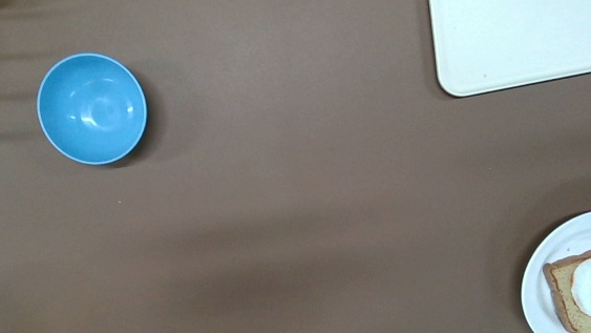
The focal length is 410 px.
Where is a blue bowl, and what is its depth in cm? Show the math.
Pixel: (92, 106)
Opposite edges: (92, 54), (92, 164)
Size in pixels = 164 − 54 = 110 px
Real size ≈ 13.7 cm
Depth = focal length × real size ÷ size in pixels = 410 × 13.7 ÷ 110 = 51.1 cm
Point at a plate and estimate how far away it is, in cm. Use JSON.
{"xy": [572, 237], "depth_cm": 57.9}
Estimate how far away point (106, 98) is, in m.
0.540
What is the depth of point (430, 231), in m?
0.586
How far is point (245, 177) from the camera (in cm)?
57.0
